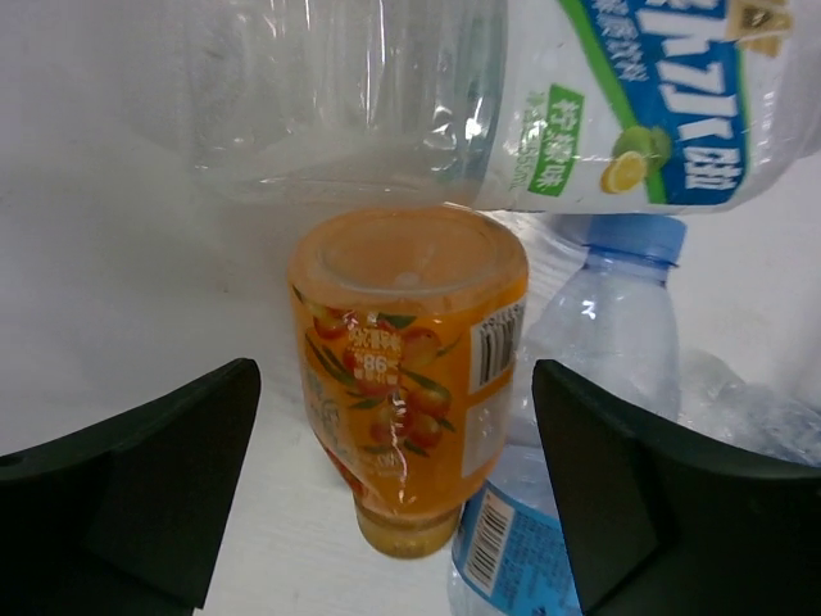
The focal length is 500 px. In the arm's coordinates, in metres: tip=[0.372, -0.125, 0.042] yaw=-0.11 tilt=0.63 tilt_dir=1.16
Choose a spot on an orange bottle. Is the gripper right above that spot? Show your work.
Orange bottle: at (403, 372)
Spot straight below the gripper: (394, 370)
Error right in the image ≈ -0.004 m
Error up in the image ≈ 0.014 m
Image right, in the arm's axes = (cos(yaw), sin(yaw)) = (cos(-0.11), sin(-0.11)) = (0.994, -0.110)
Image up, in the arm's axes = (-sin(yaw), cos(yaw)) = (0.110, 0.994)
Move = error right * image right + error up * image up = -0.004 * (0.994, -0.110) + 0.014 * (0.110, 0.994) = (-0.002, 0.014) m
New position = tip + move = (0.372, -0.125) + (-0.002, 0.014) = (0.370, -0.111) m
Distance to move = sqrt((-0.002)^2 + 0.014^2) = 0.014 m
Lined up (within 0.02 m)? 0.014 < 0.02, so yes
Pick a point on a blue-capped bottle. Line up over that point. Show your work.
Blue-capped bottle: at (616, 340)
Spot straight below the gripper: (394, 370)
Error right in the image ≈ 0.098 m
Error up in the image ≈ -0.010 m (measured in the arm's xy plane; from this camera angle, the point appears above the landing spot)
Image right, in the arm's axes = (cos(yaw), sin(yaw)) = (cos(-0.11), sin(-0.11)) = (0.994, -0.110)
Image up, in the arm's axes = (-sin(yaw), cos(yaw)) = (0.110, 0.994)
Move = error right * image right + error up * image up = 0.098 * (0.994, -0.110) + (-0.010) * (0.110, 0.994) = (0.096, -0.021) m
New position = tip + move = (0.372, -0.125) + (0.096, -0.021) = (0.468, -0.146) m
Distance to move = sqrt(0.096^2 + (-0.021)^2) = 0.098 m
Lined up before moving (within 0.02 m)? 0.098 >= 0.02, so no
